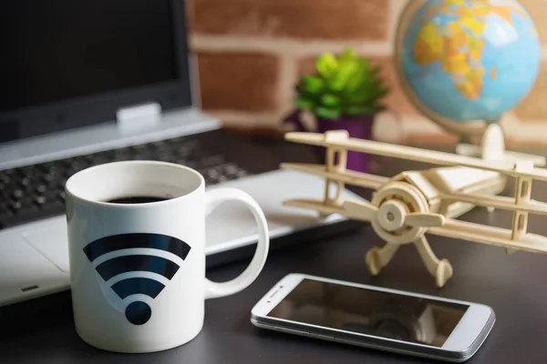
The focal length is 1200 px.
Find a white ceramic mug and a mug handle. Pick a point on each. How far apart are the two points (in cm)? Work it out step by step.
White ceramic mug: at (146, 254), depth ~ 63.7 cm
Mug handle: at (260, 247), depth ~ 67.6 cm
Gap in the image plane ~ 6.0 cm
Depth gap = 67.6 - 63.7 = 3.9 cm
Total distance = sqrt(gap in the image plane**2 + depth gap**2) = sqrt(6.0**2 + 3.9**2) = 7.2 cm
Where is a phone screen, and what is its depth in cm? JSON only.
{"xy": [370, 311], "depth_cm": 68.7}
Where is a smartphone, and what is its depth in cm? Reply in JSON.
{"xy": [375, 318], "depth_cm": 68.0}
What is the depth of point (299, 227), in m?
0.776
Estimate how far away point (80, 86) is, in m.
0.924
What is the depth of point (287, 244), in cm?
77.7
